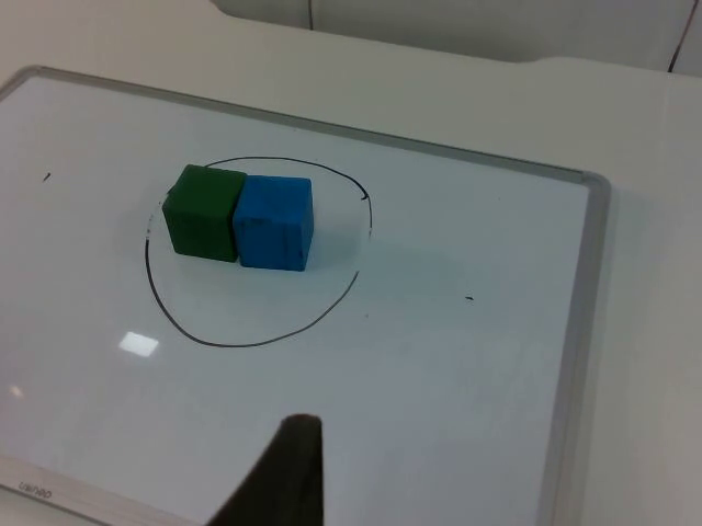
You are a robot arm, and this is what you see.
<question>Tell me how far into the scene pixel (x=120, y=212) sits, measured from the camera. Give it in inches. Digits only.</question>
<answer>21.5</answer>
<question>Pixel (x=631, y=26) vs pixel (x=83, y=221), which is nearer the lens?</question>
<answer>pixel (x=83, y=221)</answer>
<question>Which is closer: pixel (x=407, y=487), pixel (x=129, y=327)?</question>
<answer>pixel (x=407, y=487)</answer>
